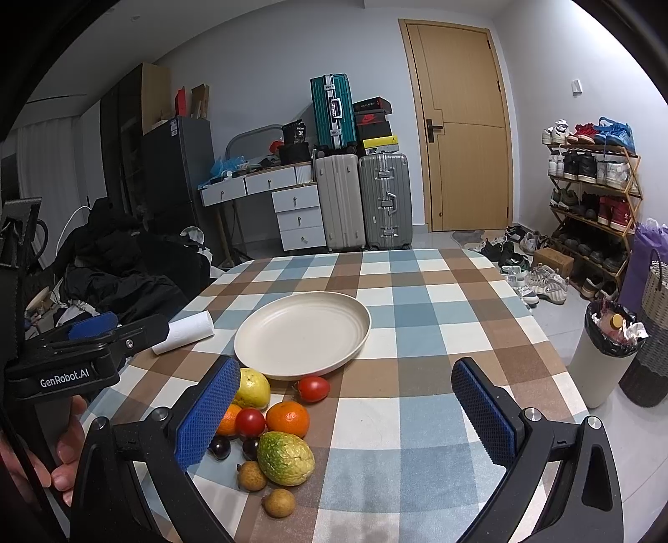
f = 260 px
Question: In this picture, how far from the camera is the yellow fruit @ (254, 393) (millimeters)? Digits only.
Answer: 228

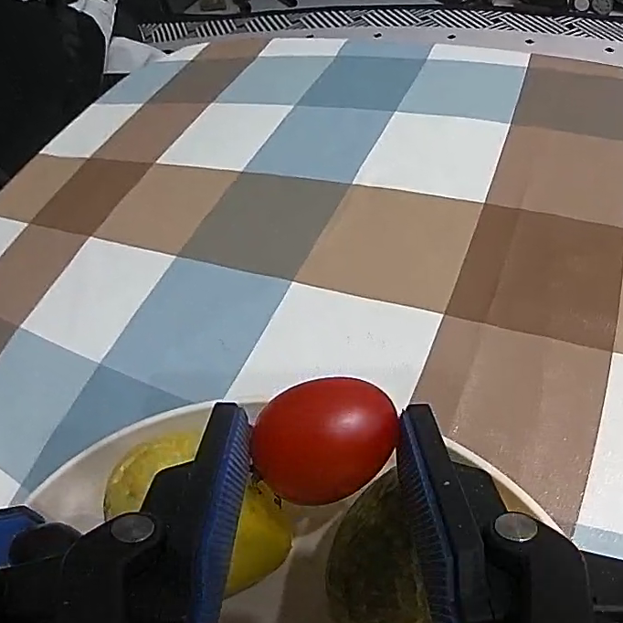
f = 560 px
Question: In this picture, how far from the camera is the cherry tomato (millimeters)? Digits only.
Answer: 115

